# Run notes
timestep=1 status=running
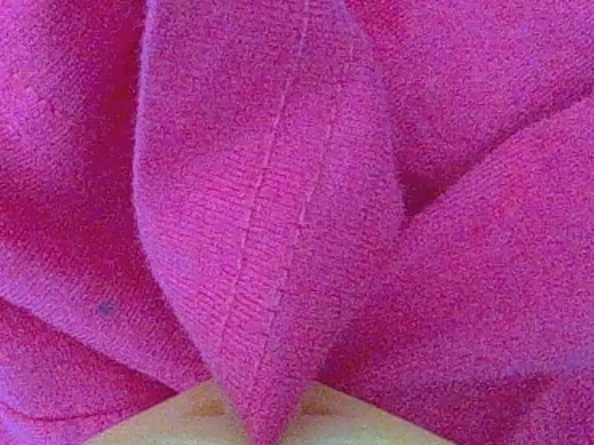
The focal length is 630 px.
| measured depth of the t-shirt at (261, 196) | 8.1 cm |
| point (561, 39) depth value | 9.5 cm |
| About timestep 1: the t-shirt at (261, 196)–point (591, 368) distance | 5.7 cm |
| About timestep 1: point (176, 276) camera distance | 8.1 cm |
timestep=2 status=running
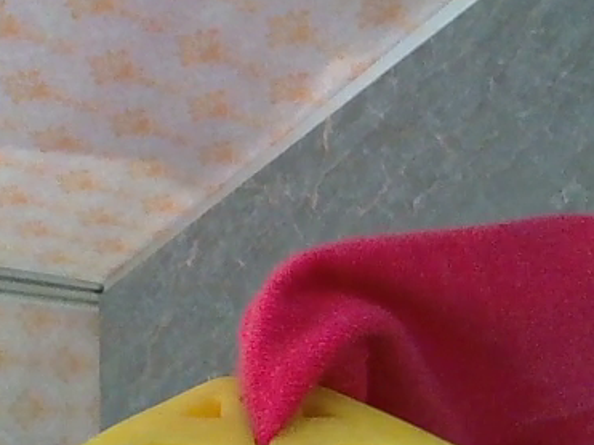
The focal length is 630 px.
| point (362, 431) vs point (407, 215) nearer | point (362, 431) |
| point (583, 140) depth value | 48.2 cm |
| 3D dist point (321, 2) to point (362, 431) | 57.5 cm |
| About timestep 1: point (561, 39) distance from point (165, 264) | 6.7 cm |
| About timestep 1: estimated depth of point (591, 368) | 9.7 cm |
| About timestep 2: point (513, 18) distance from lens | 54.7 cm |
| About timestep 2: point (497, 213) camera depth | 52.4 cm |
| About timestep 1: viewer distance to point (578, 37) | 9.4 cm |
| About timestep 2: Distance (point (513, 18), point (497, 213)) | 17.6 cm |
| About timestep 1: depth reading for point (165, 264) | 8.1 cm |
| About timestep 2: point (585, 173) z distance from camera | 47.6 cm |
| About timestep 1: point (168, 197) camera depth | 8.1 cm |
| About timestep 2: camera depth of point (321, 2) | 59.8 cm |
